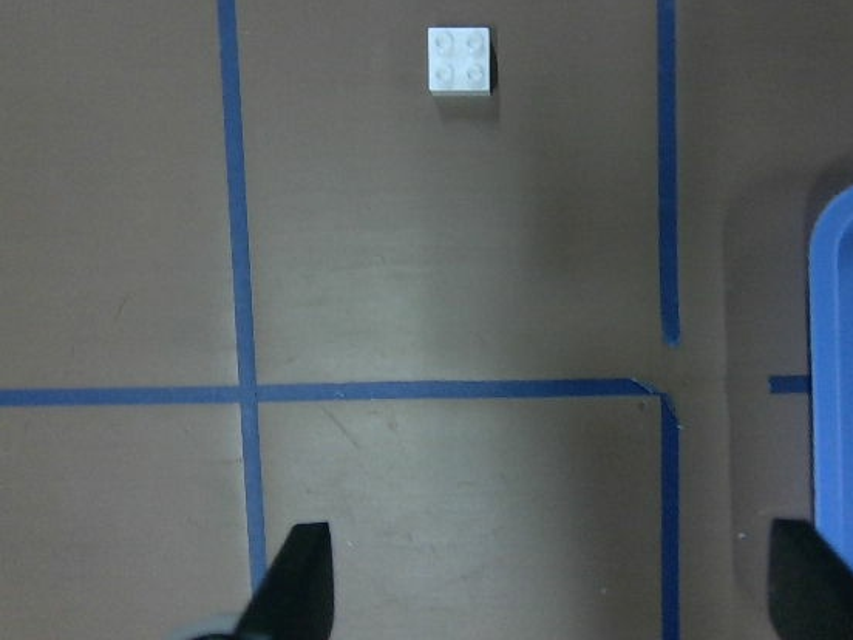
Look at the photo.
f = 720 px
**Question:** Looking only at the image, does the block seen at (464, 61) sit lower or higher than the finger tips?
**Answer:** higher

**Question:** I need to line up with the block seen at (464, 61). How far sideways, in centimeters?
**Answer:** 3.2 centimeters left

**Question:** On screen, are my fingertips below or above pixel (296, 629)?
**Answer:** above

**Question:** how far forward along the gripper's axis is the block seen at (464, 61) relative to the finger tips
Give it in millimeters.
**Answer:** 234 millimeters

